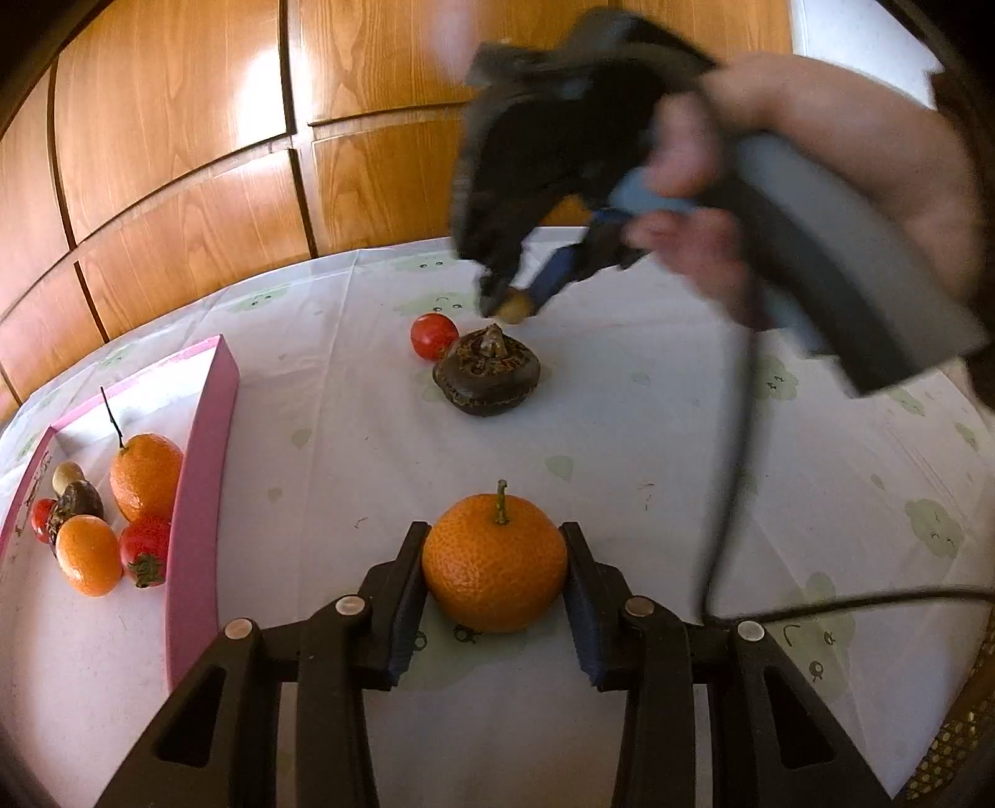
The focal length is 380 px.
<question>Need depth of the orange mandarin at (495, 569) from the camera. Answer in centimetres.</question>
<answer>8.7 centimetres</answer>
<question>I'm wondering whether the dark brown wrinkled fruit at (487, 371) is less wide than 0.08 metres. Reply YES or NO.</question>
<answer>YES</answer>
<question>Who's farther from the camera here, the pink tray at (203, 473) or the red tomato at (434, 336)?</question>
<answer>the red tomato</answer>
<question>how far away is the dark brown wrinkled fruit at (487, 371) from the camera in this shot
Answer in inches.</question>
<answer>6.4 inches</answer>
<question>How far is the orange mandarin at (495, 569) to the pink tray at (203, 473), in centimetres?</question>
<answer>12.5 centimetres</answer>
